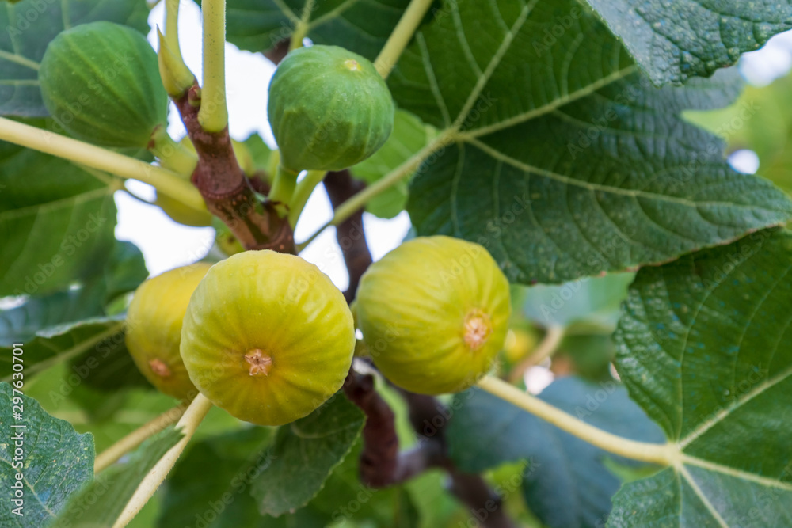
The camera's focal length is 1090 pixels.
object width the green fig located at (433, 313) = 4.4 centimeters
the brown woody branch located at (231, 185) width (real) = 1.4 centimeters
object width the fig located at (267, 336) = 4.4 centimeters
